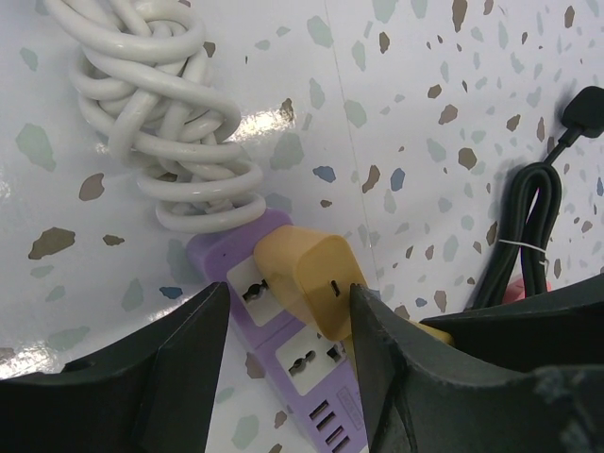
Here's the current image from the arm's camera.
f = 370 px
Question: To list the orange-yellow plug seen at (316, 278) ahead of the strip seen at (222, 255) when naming things across the image from one edge to the other, which edge, right or left, do you begin at?
Answer: Right

Question: Which side of the strip seen at (222, 255), left or right from the camera's view, is nearer to the orange-yellow plug seen at (316, 278) for a hand to reach in?
Answer: Right

